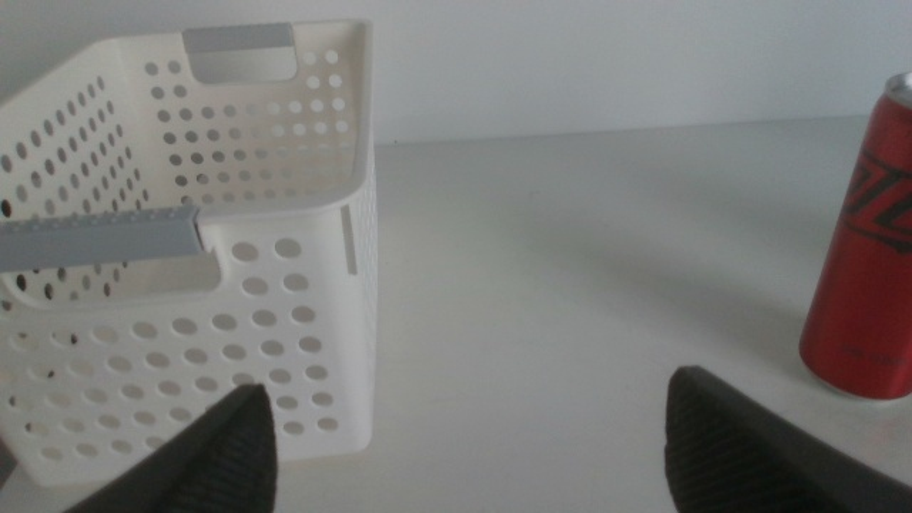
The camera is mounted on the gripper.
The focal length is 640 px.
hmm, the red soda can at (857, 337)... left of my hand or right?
Looks like right.

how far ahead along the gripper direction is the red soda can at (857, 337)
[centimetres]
Approximately 16.1 cm.

